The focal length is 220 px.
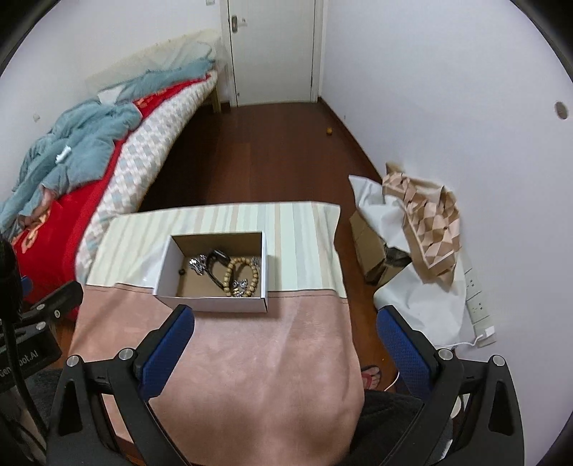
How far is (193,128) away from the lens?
5.638 feet

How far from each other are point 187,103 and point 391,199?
1203 millimetres

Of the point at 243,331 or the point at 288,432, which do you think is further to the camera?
the point at 243,331

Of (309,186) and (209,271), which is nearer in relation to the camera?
(209,271)

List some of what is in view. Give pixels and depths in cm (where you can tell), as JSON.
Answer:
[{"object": "silver chain", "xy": [199, 265]}, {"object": "pink cloth", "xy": [233, 358], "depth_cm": 31.5}, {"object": "cardboard box", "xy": [215, 303], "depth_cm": 32.2}, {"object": "bead bracelet", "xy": [239, 276]}]

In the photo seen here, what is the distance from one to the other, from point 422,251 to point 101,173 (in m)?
1.128

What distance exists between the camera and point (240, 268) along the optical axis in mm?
410

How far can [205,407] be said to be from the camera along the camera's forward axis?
263mm

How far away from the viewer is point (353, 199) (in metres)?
1.163

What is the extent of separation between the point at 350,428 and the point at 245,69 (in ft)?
8.218

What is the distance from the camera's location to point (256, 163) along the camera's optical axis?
1343 mm

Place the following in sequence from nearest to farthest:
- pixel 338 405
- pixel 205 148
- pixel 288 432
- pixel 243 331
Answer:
1. pixel 288 432
2. pixel 338 405
3. pixel 243 331
4. pixel 205 148

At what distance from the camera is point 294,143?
1.498 m

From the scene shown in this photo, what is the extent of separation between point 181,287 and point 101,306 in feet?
0.674

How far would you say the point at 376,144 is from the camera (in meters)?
1.129

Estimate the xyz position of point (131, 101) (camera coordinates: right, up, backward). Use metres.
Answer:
(-1.268, 1.177, -1.209)

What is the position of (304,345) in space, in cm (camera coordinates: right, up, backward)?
(3.2, -16.4, -33.1)

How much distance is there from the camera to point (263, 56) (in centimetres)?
156.2
